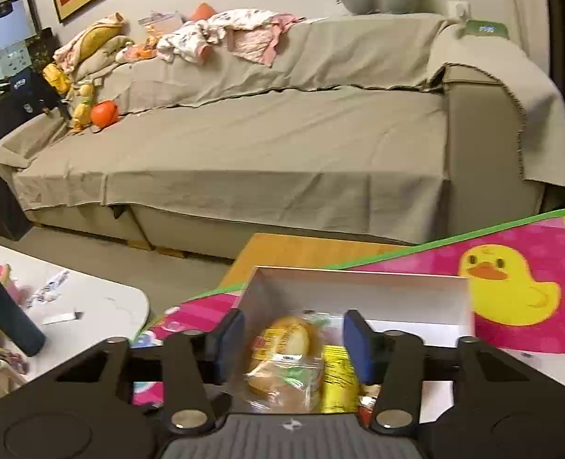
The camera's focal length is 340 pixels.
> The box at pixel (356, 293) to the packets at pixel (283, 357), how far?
8.8 centimeters.
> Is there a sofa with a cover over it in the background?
Yes, there is.
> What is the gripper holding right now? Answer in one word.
Nothing
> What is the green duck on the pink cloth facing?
The duck on the pink cloth is yellow, not green, and it faces left.
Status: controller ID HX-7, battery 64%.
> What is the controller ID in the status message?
The controller ID is HX-7.
